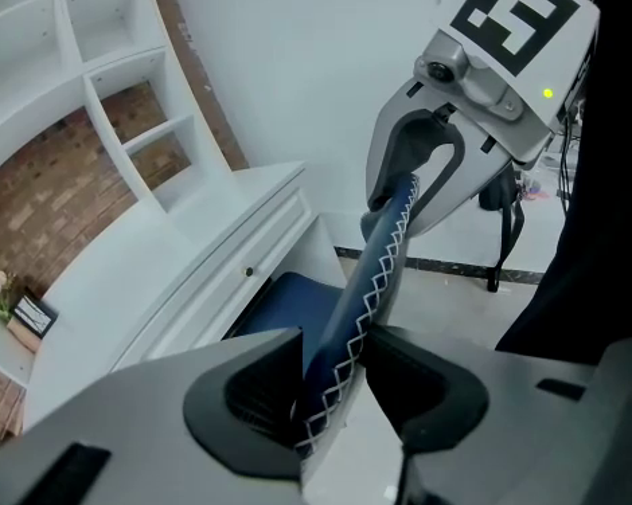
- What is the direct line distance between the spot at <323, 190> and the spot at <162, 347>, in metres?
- Going straight from the spot at <323, 190> to the spot at <162, 347> covers 0.892 m.
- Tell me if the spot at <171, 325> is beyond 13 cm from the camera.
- yes
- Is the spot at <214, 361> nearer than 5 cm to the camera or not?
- no
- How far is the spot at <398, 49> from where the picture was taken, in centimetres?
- From the viewpoint of this photo, the spot at <398, 49> is 39.5 cm away.
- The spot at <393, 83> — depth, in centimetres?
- The distance from the camera to the spot at <393, 83> is 48.8 cm.
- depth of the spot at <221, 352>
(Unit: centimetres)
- The spot at <221, 352> sits 7.7 cm from the camera.
